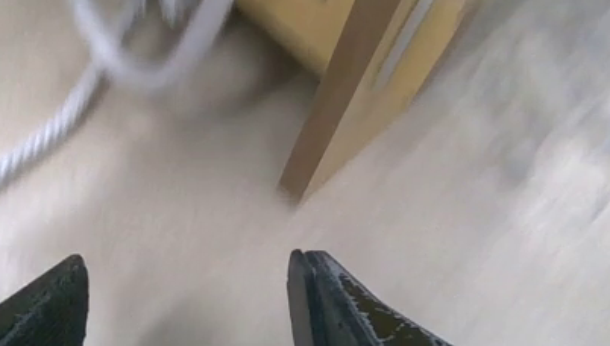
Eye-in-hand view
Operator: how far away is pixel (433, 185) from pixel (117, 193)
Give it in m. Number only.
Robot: 0.103
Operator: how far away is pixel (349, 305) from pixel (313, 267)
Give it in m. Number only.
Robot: 0.031
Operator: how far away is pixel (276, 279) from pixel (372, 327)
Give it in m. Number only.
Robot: 0.094
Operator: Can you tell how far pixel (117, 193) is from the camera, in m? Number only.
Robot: 0.194
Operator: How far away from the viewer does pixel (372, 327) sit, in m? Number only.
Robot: 0.102
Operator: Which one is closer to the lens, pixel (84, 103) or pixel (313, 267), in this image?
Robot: pixel (313, 267)
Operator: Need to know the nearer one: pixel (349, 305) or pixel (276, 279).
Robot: pixel (349, 305)
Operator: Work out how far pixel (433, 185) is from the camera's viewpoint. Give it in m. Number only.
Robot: 0.223
